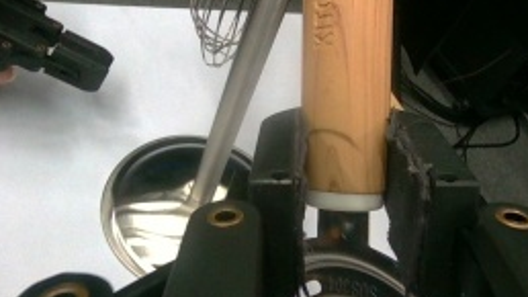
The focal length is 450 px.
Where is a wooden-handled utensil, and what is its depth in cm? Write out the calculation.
Location: (348, 37)
Opposite edges: (303, 48), (391, 48)
Apparent span = 391 - 303 = 88 px
True span ≈ 2.0 cm
Depth = focal length × true span / apparent span = 450 × 2.0 / 88 = 10.2 cm
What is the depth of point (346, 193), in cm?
9.6
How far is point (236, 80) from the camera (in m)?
0.26
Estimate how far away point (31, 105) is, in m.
0.38
